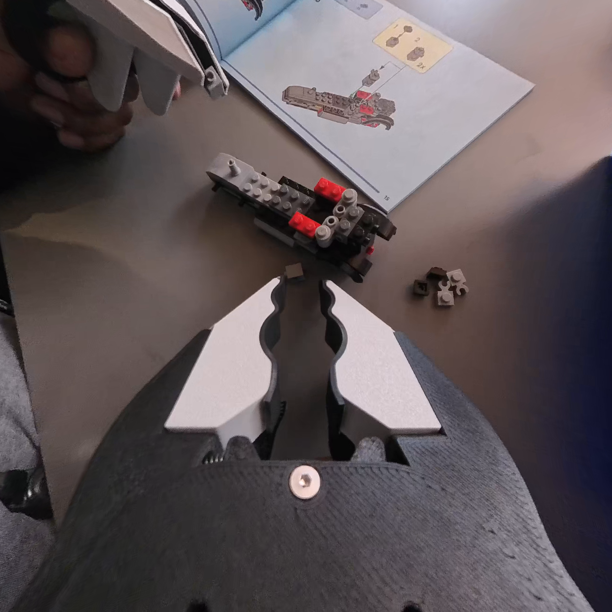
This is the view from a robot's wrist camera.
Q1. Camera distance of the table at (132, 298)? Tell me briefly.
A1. Somewhere near 6.9 in.

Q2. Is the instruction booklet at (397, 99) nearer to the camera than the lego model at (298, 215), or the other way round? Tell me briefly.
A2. The lego model is closest.

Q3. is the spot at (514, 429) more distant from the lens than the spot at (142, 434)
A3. Yes

